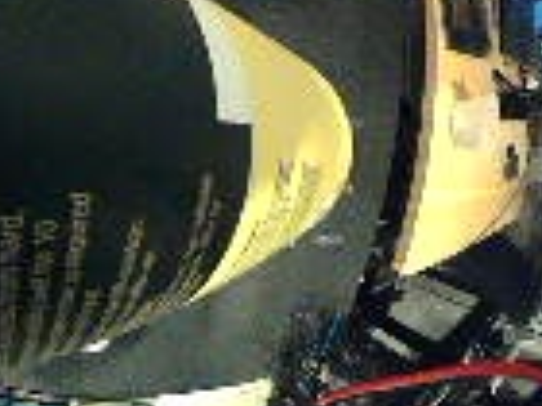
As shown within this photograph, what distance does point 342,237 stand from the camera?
0.385 metres

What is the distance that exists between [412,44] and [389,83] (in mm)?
887

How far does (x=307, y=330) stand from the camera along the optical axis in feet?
1.342

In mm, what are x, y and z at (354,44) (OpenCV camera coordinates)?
(109, -178, 314)

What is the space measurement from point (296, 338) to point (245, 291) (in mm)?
131

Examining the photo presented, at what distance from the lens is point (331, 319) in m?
0.431

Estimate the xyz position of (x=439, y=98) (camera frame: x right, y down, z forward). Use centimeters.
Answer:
(31.1, -15.7, 48.0)

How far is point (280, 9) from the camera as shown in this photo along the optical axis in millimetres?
248

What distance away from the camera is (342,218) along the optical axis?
37.3cm

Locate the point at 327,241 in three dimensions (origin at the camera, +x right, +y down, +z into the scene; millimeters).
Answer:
(67, 48, 370)

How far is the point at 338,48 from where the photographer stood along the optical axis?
0.990ft

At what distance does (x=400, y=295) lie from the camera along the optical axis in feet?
6.059

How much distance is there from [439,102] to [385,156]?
20.4cm

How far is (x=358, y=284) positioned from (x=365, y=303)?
1.344 meters

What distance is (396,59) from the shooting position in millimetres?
367

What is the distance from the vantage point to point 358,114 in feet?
1.126
